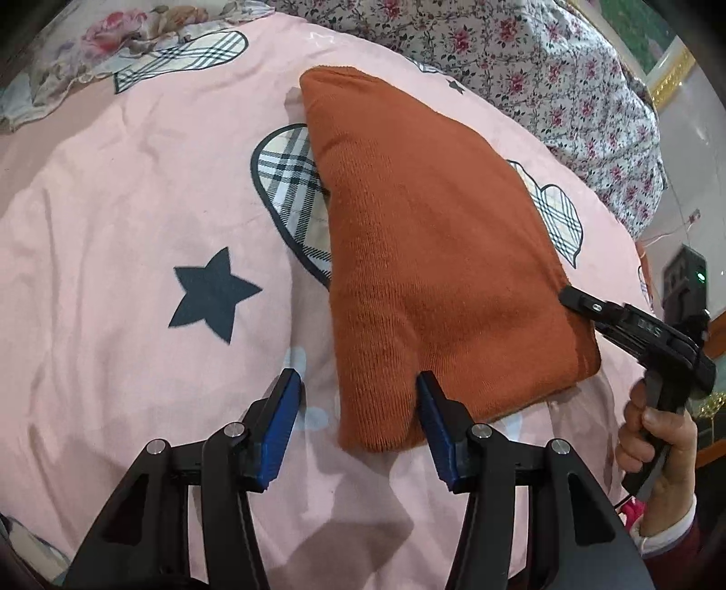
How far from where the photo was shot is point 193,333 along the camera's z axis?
109 millimetres

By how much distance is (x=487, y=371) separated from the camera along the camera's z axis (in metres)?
0.14

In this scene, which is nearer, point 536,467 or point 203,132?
point 536,467

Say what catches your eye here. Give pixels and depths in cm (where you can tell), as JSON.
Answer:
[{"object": "folded orange knit garment", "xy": [431, 254], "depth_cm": 13.6}, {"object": "pink bed cover", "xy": [136, 227], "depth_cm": 11.4}, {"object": "dark star", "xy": [209, 295], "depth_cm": 12.0}, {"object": "floral quilt", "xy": [545, 68]}]

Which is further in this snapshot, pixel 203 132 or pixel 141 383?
pixel 203 132

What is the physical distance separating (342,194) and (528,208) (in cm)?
20.1

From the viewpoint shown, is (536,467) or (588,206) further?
(588,206)

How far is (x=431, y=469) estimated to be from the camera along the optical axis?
0.12 meters

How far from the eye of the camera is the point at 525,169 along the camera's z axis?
388 mm

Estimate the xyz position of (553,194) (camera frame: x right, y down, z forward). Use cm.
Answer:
(36.6, -20.2, 39.7)

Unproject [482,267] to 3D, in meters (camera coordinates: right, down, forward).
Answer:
(0.074, -0.021, 0.154)

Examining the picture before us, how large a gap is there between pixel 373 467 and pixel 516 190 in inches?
10.65

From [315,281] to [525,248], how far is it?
0.536ft

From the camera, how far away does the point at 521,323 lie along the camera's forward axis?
0.16 m

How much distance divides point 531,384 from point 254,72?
39.5 cm

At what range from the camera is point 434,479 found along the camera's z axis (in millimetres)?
123

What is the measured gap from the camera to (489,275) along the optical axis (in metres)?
0.15

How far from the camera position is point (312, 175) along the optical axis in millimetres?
183
